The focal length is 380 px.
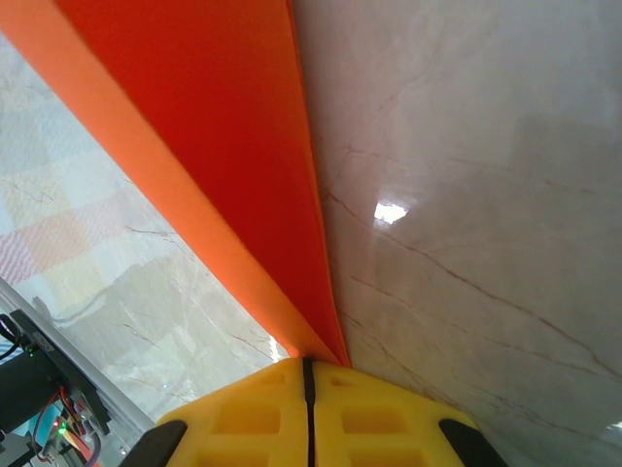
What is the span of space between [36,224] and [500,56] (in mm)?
240

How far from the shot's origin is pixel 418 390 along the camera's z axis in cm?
7.3

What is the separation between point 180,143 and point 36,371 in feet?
1.418

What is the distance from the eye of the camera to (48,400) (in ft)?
1.265

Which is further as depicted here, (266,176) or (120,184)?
(120,184)

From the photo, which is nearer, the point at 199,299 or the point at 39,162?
the point at 199,299

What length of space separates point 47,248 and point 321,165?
22.0 centimetres

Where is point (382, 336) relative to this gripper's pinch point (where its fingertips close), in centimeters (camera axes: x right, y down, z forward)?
(1.3, -1.6, -2.0)

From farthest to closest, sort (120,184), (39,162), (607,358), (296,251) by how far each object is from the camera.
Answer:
(39,162)
(120,184)
(296,251)
(607,358)

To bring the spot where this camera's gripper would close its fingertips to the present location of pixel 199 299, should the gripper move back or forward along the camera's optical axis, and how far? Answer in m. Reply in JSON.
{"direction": "forward", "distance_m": 0.025}

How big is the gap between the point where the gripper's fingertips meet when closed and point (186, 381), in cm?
9.3

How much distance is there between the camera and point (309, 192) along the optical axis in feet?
0.217

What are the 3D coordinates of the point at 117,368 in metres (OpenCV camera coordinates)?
(-0.121, 0.085, 0.242)

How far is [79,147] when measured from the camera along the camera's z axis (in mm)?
125

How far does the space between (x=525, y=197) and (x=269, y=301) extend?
52 millimetres

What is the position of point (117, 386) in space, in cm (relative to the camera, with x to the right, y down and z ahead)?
(-13.4, 10.8, 26.9)

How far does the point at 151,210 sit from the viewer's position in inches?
4.40

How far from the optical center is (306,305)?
0.248 ft

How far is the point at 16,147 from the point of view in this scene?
17.1cm

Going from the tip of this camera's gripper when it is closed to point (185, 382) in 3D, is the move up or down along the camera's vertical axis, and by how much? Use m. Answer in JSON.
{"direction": "down", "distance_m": 0.029}

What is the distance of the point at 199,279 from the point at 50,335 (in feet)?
1.167

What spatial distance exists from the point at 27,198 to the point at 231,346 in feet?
0.512

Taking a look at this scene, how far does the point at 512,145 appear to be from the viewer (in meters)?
0.045

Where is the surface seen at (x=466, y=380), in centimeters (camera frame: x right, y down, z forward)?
(2.7, 2.5, 6.5)

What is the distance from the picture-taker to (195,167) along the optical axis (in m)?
0.063

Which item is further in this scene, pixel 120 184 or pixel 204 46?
pixel 120 184

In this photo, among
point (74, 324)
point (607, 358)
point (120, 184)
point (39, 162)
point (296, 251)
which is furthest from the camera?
point (74, 324)
